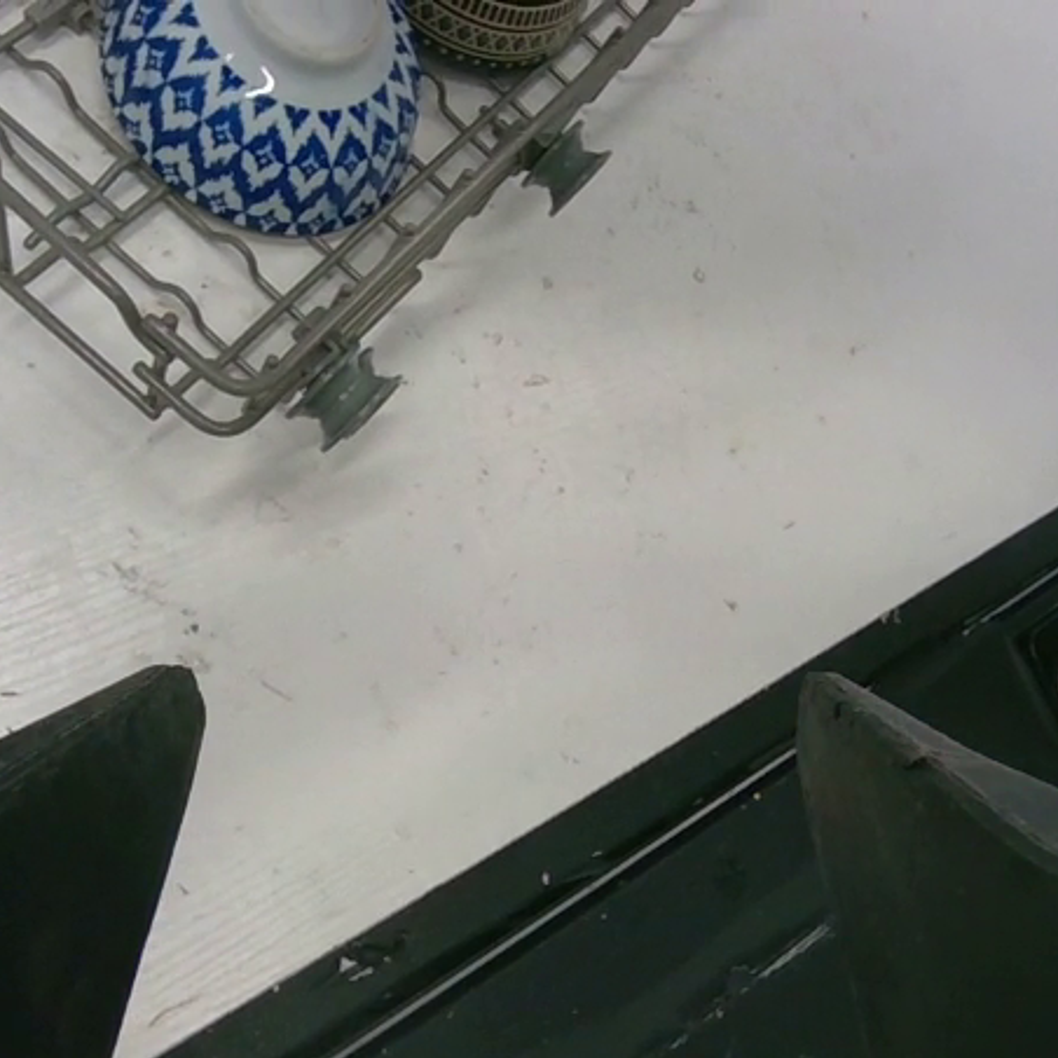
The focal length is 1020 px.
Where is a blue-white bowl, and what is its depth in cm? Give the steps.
Pixel: (263, 87)
Edges: (118, 118), (417, 118)
Size in pixels = 417 - 118 = 299 px
Actual size ≈ 10.3 cm
Depth = focal length * actual size / size in pixels = 1020 * 10.3 / 299 = 35.1 cm
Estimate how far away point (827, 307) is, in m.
0.488
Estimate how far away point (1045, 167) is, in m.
0.579
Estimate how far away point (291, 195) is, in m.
0.355
